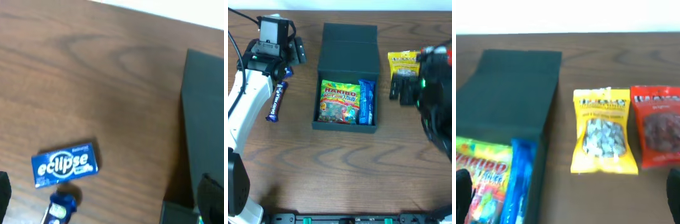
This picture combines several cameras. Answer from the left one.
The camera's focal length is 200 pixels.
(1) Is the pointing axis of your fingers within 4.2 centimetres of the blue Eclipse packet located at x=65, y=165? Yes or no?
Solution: No.
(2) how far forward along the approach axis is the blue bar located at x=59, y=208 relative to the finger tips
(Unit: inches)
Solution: 3.4 inches forward.
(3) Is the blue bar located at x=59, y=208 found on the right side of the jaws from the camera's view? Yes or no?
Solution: No.
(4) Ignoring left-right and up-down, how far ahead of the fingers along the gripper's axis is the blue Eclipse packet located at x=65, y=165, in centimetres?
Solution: Approx. 12.1 centimetres.
